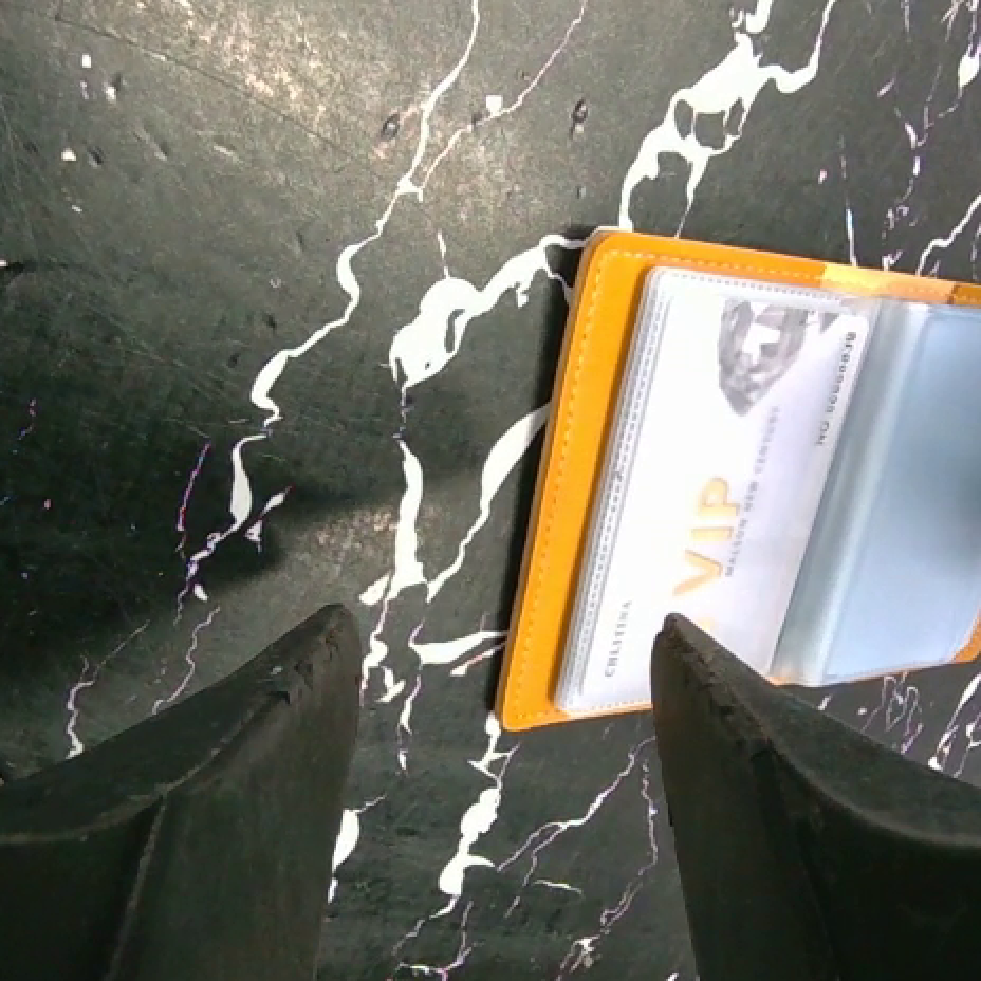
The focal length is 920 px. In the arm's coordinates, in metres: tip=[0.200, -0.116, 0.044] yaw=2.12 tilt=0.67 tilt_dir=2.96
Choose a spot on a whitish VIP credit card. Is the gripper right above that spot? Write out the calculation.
Whitish VIP credit card: pixel (747, 347)
Going straight down, the gripper lands at: (428, 554)
Gap right in the picture ≈ 0.064 m
Gap up in the picture ≈ 0.036 m
Picture right, in the arm's axes = (cos(yaw), sin(yaw)) = (cos(2.12), sin(2.12)) = (-0.522, 0.853)
Picture up, in the arm's axes = (-sin(yaw), cos(yaw)) = (-0.853, -0.522)
Move = gap right × picture right + gap up × picture up = 0.064 × (-0.522, 0.853) + 0.036 × (-0.853, -0.522) = (-0.064, 0.036) m
Goal = tip + move = (0.200, -0.116) + (-0.064, 0.036) = (0.136, -0.080) m
Length of the move = √((-0.064)² + 0.036²) = 0.073 m
Lined up (within 0.02 m)? 0.073 ≥ 0.02, so no
